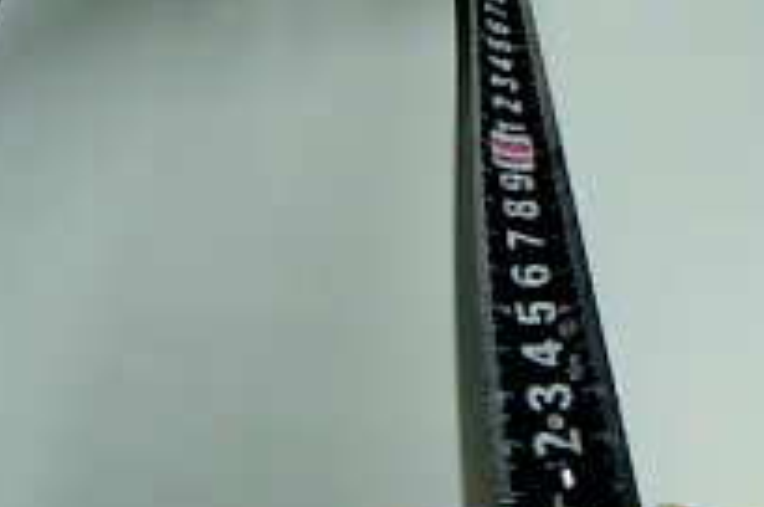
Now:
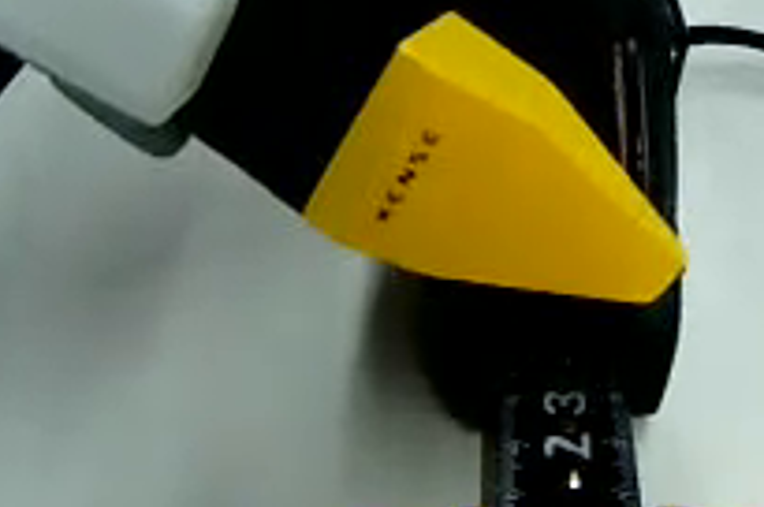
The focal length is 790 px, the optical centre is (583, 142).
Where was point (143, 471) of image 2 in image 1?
out of view
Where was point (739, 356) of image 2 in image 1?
out of view
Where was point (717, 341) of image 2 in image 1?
out of view
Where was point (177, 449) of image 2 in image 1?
out of view
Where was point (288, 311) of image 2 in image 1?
out of view
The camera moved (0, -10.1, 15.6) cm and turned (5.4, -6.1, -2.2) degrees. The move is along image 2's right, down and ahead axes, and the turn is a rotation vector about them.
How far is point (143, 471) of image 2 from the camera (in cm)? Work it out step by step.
Match in image 1: out of view, so can't triangulate
Depth ≈ 13.5 cm
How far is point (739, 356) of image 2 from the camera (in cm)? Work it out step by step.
Match in image 1: out of view, so can't triangulate
Depth ≈ 15.5 cm
